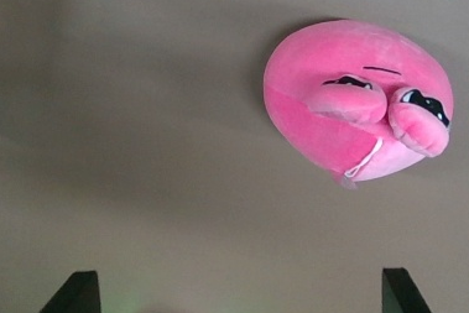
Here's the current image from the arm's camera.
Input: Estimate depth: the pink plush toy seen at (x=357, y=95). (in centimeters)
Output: 36.1 centimeters
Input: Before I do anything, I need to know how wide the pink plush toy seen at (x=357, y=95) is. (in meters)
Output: 0.167 meters
